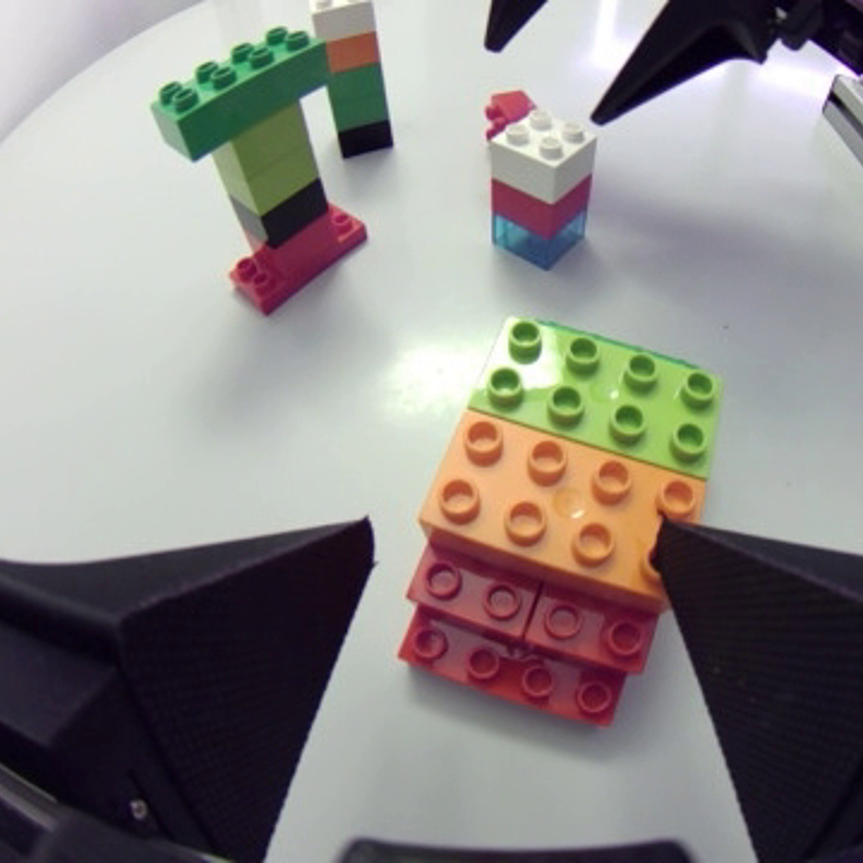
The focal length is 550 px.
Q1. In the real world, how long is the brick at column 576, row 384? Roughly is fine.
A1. My estimate is 6 cm.

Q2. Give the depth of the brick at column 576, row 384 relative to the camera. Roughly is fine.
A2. That's 14 cm.

